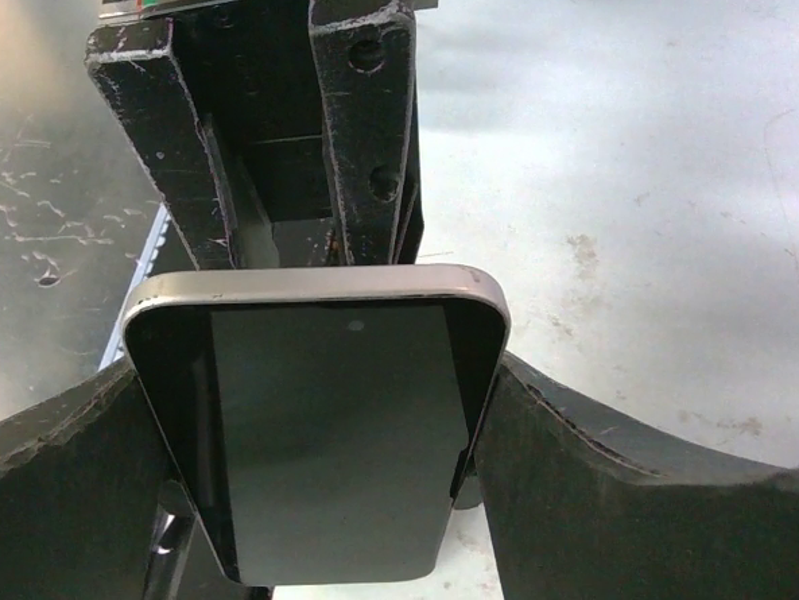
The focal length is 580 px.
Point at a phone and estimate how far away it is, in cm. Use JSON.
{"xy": [314, 367], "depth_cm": 11.0}
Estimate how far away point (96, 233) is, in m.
0.421
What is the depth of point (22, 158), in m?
0.454
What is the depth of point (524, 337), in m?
0.383
